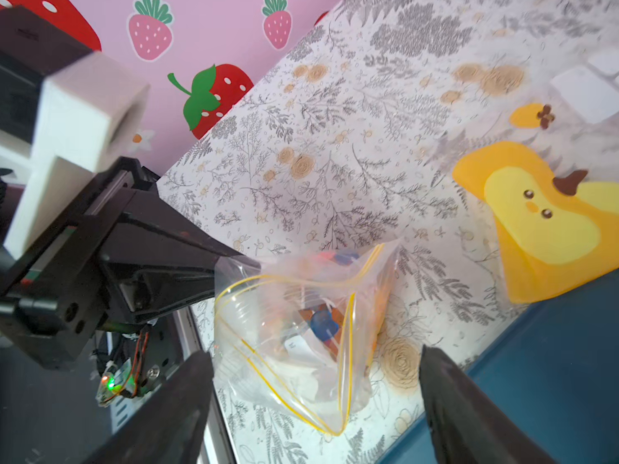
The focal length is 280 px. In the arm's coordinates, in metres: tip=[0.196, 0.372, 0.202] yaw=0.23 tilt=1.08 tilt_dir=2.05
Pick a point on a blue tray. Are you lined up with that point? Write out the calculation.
Blue tray: at (600, 372)
Going straight down, the gripper lands at: (409, 387)
Error right in the image ≈ 0.131 m
Error up in the image ≈ 0.008 m
Image right, in the arm's axes = (cos(yaw), sin(yaw)) = (cos(0.23), sin(0.23)) = (0.974, 0.228)
Image up, in the arm's axes = (-sin(yaw), cos(yaw)) = (-0.228, 0.974)
Move = error right × image right + error up × image up = 0.131 × (0.974, 0.228) + 0.008 × (-0.228, 0.974) = (0.126, 0.038) m
Target = tip + move = (0.196, 0.372) + (0.126, 0.038) = (0.322, 0.410) m
Distance to move = √(0.126² + 0.038²) = 0.132 m
Lined up (within 0.02 m)? 0.132 ≥ 0.02, so no
